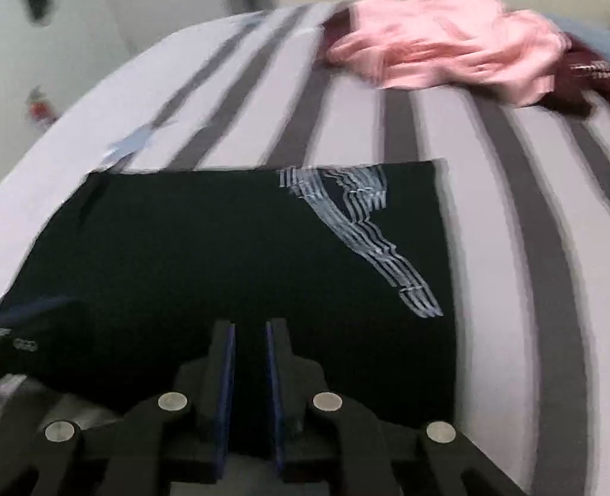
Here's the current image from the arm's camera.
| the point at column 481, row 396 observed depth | 14.6cm. |
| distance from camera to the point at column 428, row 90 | 36.7cm. |
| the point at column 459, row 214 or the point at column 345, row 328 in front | The point at column 345, row 328. |
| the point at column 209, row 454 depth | 6.4cm. |
